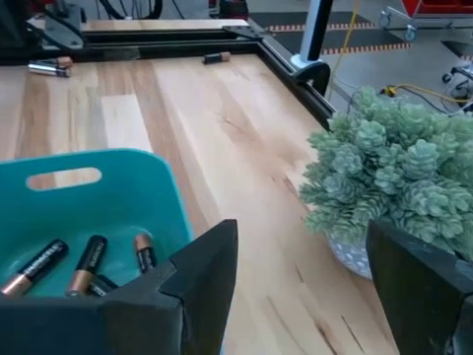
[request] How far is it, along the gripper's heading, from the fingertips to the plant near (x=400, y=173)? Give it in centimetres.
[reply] roughly 9.5 cm
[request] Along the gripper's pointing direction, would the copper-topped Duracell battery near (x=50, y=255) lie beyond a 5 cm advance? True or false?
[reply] true
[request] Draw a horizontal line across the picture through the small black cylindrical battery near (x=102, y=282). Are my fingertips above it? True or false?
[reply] true
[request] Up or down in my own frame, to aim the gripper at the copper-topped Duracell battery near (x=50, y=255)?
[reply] down
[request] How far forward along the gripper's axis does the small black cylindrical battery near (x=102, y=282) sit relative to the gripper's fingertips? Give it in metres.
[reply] roughly 0.095 m
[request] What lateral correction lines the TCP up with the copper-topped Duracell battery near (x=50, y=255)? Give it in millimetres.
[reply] 174 mm to the left
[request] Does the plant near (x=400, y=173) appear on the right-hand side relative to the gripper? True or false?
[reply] true
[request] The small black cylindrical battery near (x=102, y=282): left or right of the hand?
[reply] left
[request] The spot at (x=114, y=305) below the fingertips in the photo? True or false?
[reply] true
